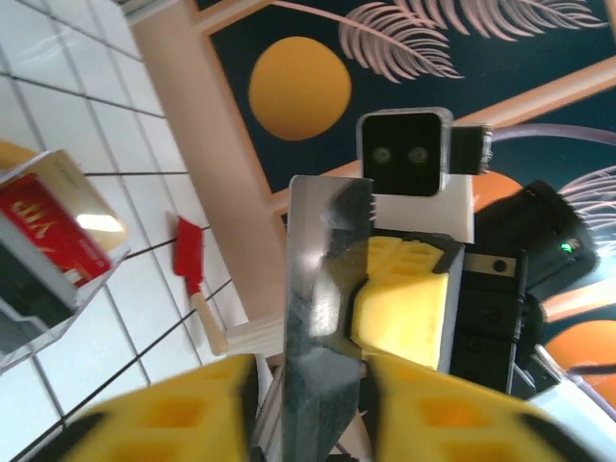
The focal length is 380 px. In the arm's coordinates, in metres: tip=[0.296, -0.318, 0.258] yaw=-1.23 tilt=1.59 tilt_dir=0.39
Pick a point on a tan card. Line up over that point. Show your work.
Tan card: pixel (82, 188)
Going straight down, the gripper lands at: (302, 374)
Error right in the image ~ -0.057 m
Error up in the image ~ 0.213 m
Image right, in the arm's axes = (cos(yaw), sin(yaw)) = (cos(-1.23), sin(-1.23)) = (0.334, -0.942)
Image up, in the arm's axes = (-sin(yaw), cos(yaw)) = (0.942, 0.334)
Move = error right * image right + error up * image up = -0.057 * (0.334, -0.942) + 0.213 * (0.942, 0.334) = (0.182, 0.125) m
Goal = tip + move = (0.296, -0.318) + (0.182, 0.125) = (0.478, -0.193) m
Distance to move = sqrt(0.182**2 + 0.125**2) = 0.221 m
Already lined up (within 0.02 m)? 0.221 >= 0.02, so no
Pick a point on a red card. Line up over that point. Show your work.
Red card: pixel (48, 231)
Going straight down, the gripper lands at: (302, 374)
Error right in the image ~ -0.041 m
Error up in the image ~ 0.175 m
Image right, in the arm's axes = (cos(yaw), sin(yaw)) = (cos(-1.23), sin(-1.23)) = (0.334, -0.942)
Image up, in the arm's axes = (-sin(yaw), cos(yaw)) = (0.942, 0.334)
Move = error right * image right + error up * image up = -0.041 * (0.334, -0.942) + 0.175 * (0.942, 0.334) = (0.151, 0.097) m
Goal = tip + move = (0.296, -0.318) + (0.151, 0.097) = (0.447, -0.221) m
Distance to move = sqrt(0.151**2 + 0.097**2) = 0.179 m
Already lined up (within 0.02 m)? 0.179 >= 0.02, so no
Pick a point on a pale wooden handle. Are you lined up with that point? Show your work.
Pale wooden handle: pixel (209, 326)
Going straight down, the gripper lands at: (302, 374)
Error right in the image ~ 0.167 m (measured parallel to the ground, though from here the point appears left of the landing spot)
Error up in the image ~ 0.334 m
Image right, in the arm's axes = (cos(yaw), sin(yaw)) = (cos(-1.23), sin(-1.23)) = (0.334, -0.942)
Image up, in the arm's axes = (-sin(yaw), cos(yaw)) = (0.942, 0.334)
Move = error right * image right + error up * image up = 0.167 * (0.334, -0.942) + 0.334 * (0.942, 0.334) = (0.370, -0.046) m
Goal = tip + move = (0.296, -0.318) + (0.370, -0.046) = (0.666, -0.364) m
Distance to move = sqrt(0.370**2 + (-0.046)**2) = 0.373 m
Lined up (within 0.02 m)? 0.373 >= 0.02, so no
